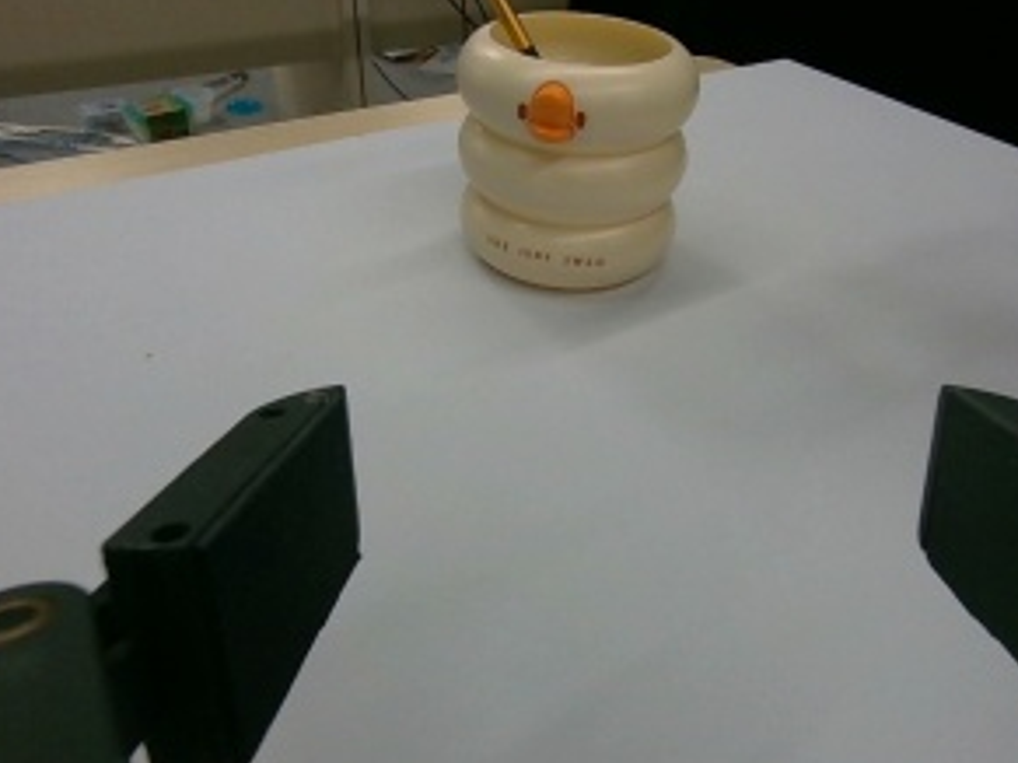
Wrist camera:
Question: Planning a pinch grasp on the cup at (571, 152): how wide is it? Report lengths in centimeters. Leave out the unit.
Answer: 10

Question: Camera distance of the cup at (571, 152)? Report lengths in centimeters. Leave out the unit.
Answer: 30

